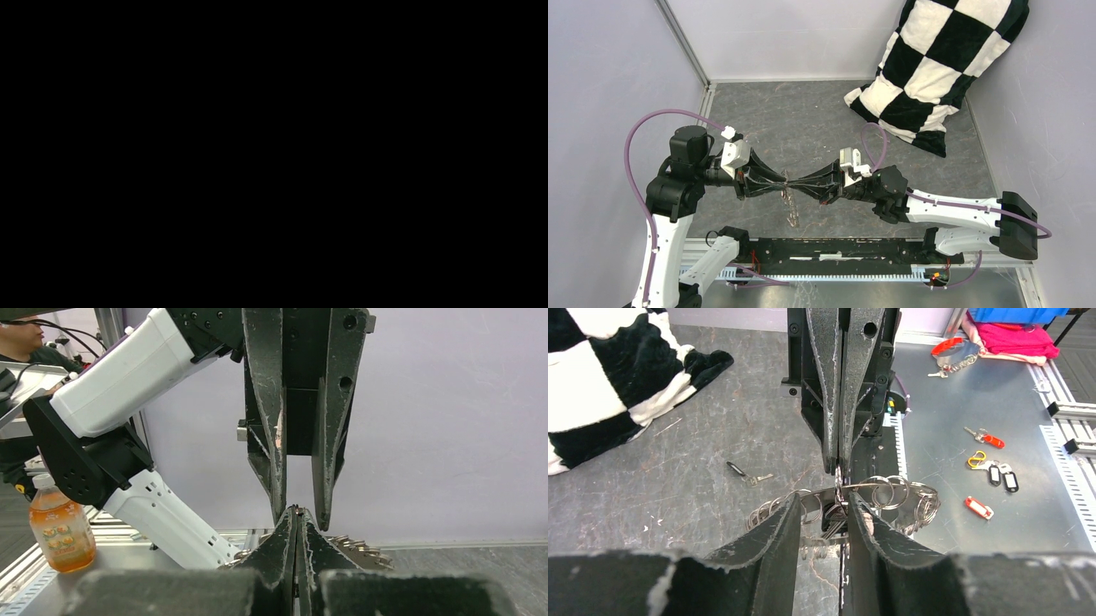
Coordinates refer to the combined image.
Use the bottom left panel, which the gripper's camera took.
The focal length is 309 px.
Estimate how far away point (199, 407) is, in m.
0.628
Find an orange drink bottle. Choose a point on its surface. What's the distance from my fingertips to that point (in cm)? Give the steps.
Where the fingertips would meet: pixel (297, 515), depth ≈ 15.0 cm
Orange drink bottle: pixel (60, 529), depth ≈ 58.9 cm
Ahead = object depth - fingertip depth = 58.9 - 15.0 = 43.9 cm
Right of the fingertips ≈ -46.1 cm
Down from the fingertips ≈ 8.0 cm
Straight-line distance = √(ahead² + right² + down²) = √(43.9² + (-46.1)² + 8.0²) = 64.2 cm
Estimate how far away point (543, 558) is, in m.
0.664
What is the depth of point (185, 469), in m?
0.694
